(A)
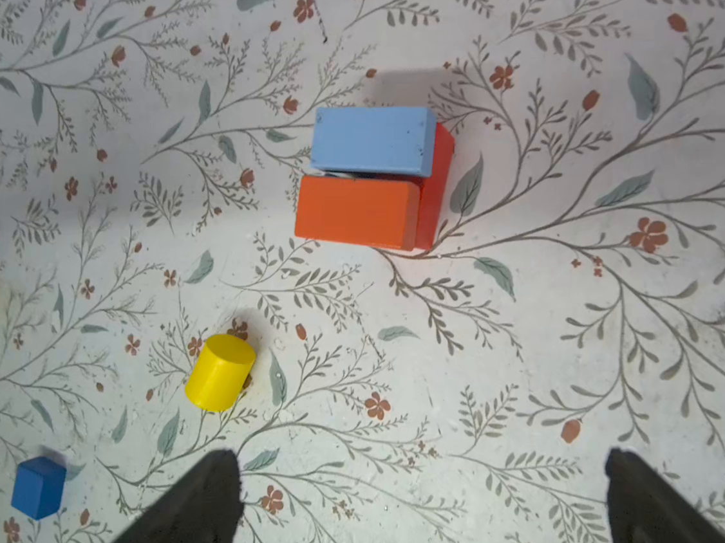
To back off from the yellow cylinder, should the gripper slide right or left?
Right.
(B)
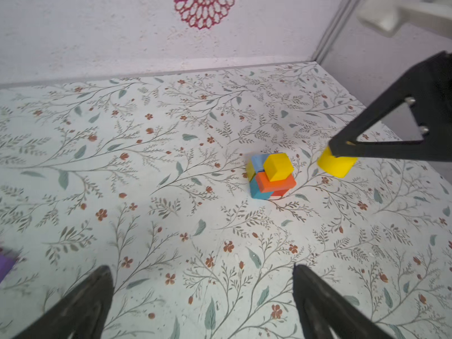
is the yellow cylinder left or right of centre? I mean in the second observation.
Right.
